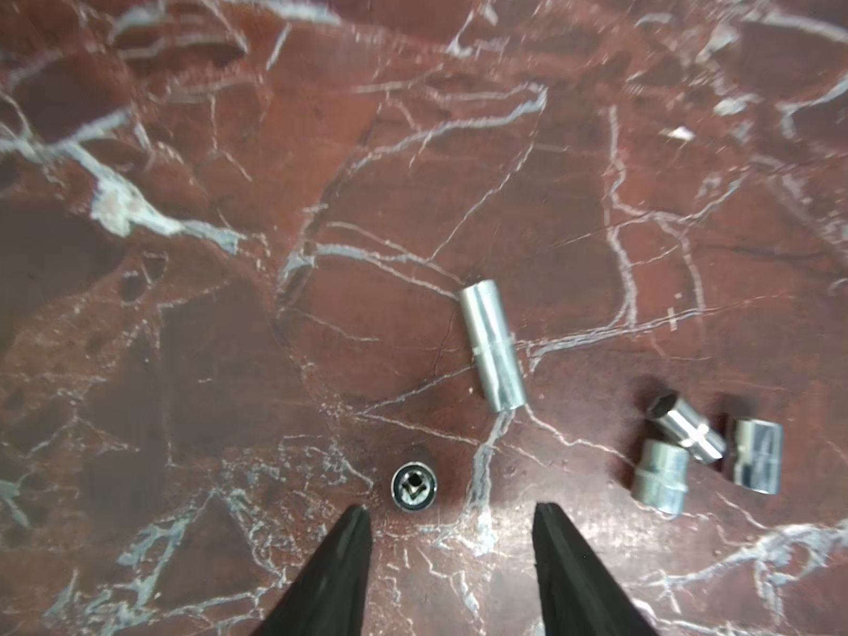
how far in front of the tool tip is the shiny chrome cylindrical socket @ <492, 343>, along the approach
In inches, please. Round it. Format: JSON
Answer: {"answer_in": 2}
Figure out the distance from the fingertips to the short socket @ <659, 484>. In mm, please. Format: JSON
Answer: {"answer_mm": 90}
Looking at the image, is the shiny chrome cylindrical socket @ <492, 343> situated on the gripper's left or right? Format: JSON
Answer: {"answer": "right"}
